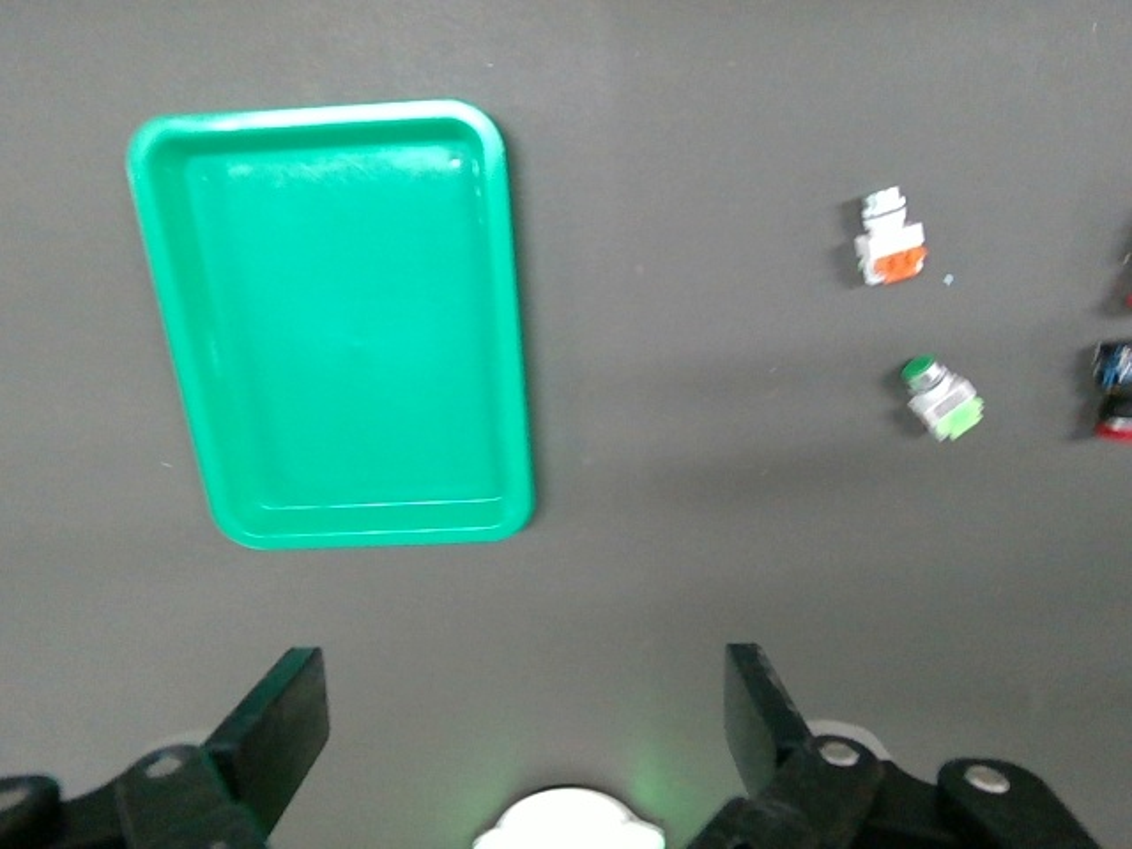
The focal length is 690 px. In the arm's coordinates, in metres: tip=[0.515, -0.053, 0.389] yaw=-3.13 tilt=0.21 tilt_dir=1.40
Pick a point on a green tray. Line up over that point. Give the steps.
Green tray: at (328, 243)
Going straight down, the gripper lands at: (576, 364)
Offset right in the picture ≈ -0.185 m
Offset up in the picture ≈ 0.097 m
Picture right, in the arm's axes = (cos(yaw), sin(yaw)) = (cos(-3.13), sin(-3.13)) = (-1.000, -0.012)
Picture up, in the arm's axes = (-sin(yaw), cos(yaw)) = (0.012, -1.000)
Move = offset right · picture right + offset up · picture up = -0.185 · (-1.000, -0.012) + 0.097 · (0.012, -1.000) = (0.186, -0.095) m
Target = tip + move = (0.515, -0.053) + (0.186, -0.095) = (0.701, -0.148) m
Distance to move = √(0.186² + (-0.095)²) = 0.209 m
Lined up before moving (within 0.02 m)? 0.209 ≥ 0.02, so no
